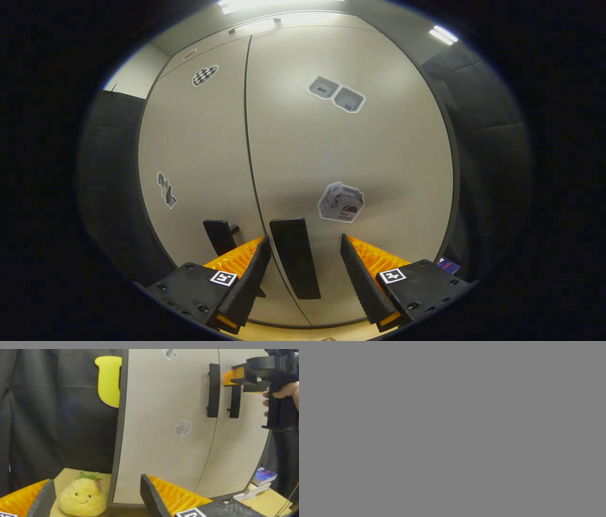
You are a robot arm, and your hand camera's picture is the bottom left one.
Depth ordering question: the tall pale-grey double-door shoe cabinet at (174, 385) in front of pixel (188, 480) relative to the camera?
yes
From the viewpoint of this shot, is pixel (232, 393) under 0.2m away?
no
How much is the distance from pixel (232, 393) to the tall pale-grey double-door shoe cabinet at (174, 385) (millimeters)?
around 163mm
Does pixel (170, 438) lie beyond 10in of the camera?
yes
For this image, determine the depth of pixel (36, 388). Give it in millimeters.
around 701mm
